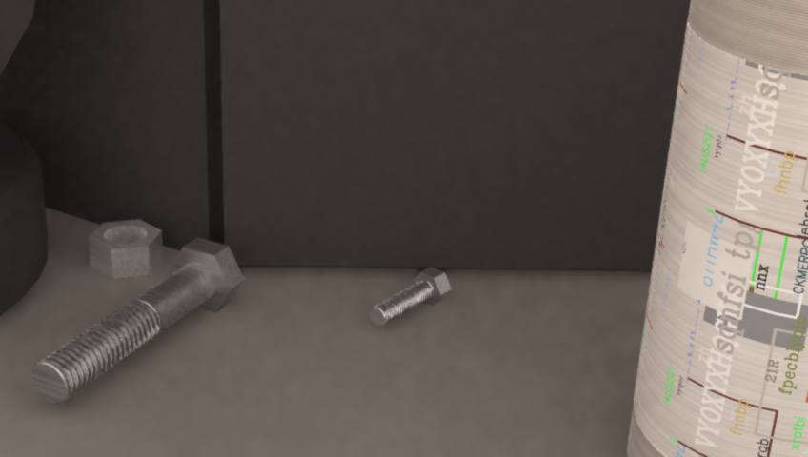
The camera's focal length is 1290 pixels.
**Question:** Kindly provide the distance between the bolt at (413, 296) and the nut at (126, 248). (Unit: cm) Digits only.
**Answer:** 8.8

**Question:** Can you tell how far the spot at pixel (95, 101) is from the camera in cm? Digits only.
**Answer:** 40.3

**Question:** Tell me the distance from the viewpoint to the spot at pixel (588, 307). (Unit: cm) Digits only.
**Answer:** 38.6

